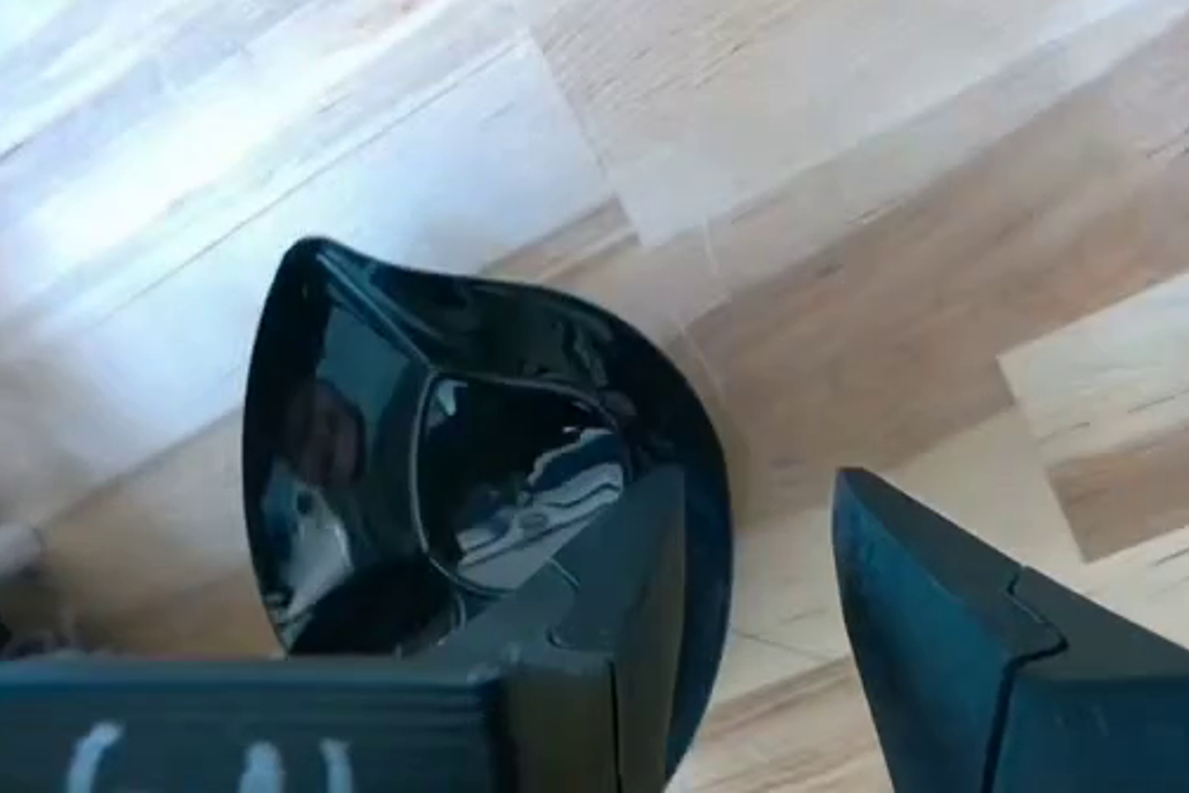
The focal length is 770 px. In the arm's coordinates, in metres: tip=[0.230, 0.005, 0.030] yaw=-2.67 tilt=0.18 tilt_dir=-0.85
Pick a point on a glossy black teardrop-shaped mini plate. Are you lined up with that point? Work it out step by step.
Glossy black teardrop-shaped mini plate: pixel (447, 449)
Spot straight below the gripper: (762, 445)
Error right in the image ≈ -0.051 m
Error up in the image ≈ 0.005 m
Image right, in the arm's axes = (cos(yaw), sin(yaw)) = (cos(-2.67), sin(-2.67)) = (-0.891, -0.454)
Image up, in the arm's axes = (-sin(yaw), cos(yaw)) = (0.454, -0.891)
Move = error right * image right + error up * image up = -0.051 * (-0.891, -0.454) + 0.005 * (0.454, -0.891) = (0.048, 0.019) m
Goal = tip + move = (0.230, 0.005) + (0.048, 0.019) = (0.278, 0.024) m
Distance to move = sqrt(0.048^2 + 0.019^2) = 0.052 m
Lined up (within 0.02 m)? 0.052 >= 0.02, so no
